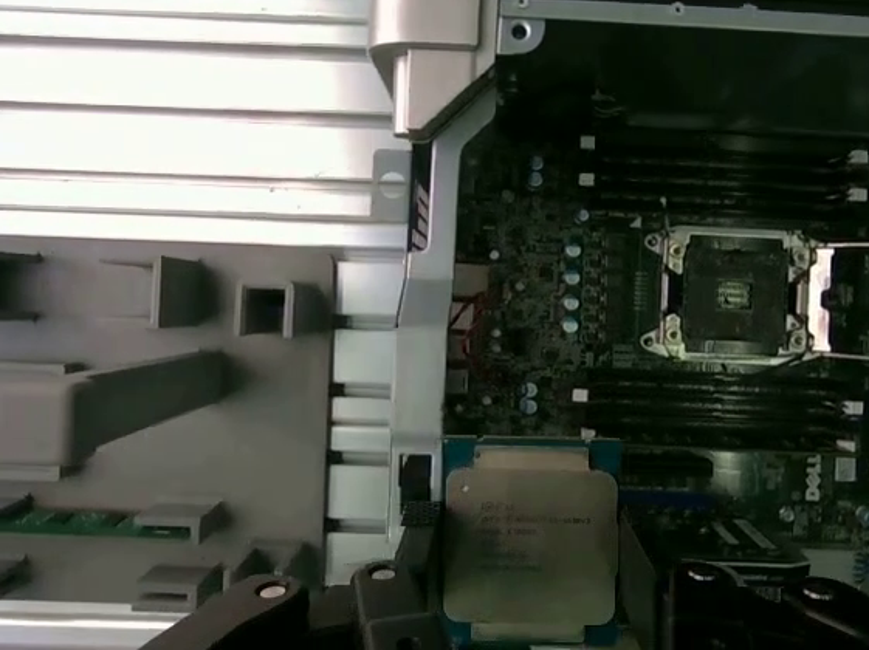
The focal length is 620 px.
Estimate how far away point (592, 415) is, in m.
0.34
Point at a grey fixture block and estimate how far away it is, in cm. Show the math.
Pixel: (171, 587)
Opposite edges: (177, 567), (177, 610)
Span in the image = 610 - 567 = 43 px
Physical span ~ 2.3 cm
Depth = focal length * physical span / span in the image = 620 * 2.3 / 43 = 33.2 cm
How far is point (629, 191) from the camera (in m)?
0.34
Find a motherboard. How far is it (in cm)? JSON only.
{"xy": [752, 308], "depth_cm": 34.2}
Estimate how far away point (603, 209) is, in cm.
34.4
